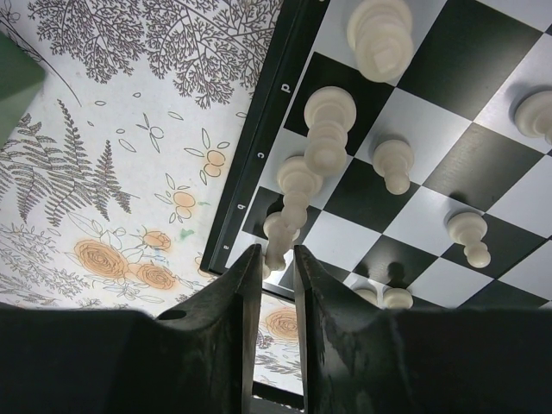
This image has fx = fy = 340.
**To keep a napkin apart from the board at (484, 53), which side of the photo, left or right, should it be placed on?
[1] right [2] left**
[2] left

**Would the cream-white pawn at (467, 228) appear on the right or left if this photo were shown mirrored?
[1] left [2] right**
[1] left

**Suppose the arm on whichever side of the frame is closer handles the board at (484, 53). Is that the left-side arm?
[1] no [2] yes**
[1] no

